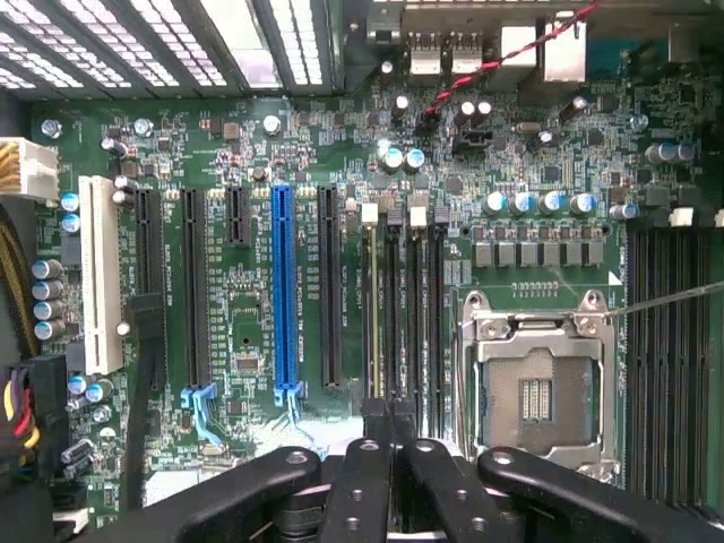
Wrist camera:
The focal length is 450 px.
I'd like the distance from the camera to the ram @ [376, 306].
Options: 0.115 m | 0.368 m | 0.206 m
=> 0.206 m
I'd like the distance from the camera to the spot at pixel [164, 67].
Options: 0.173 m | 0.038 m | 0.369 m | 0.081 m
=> 0.173 m
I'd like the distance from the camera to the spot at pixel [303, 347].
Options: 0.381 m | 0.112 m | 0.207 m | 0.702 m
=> 0.207 m
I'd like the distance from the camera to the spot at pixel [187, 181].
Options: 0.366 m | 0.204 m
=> 0.204 m
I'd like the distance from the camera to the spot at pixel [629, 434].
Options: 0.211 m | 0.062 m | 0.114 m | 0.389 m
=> 0.211 m
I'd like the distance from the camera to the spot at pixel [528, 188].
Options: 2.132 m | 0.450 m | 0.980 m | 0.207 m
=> 0.207 m
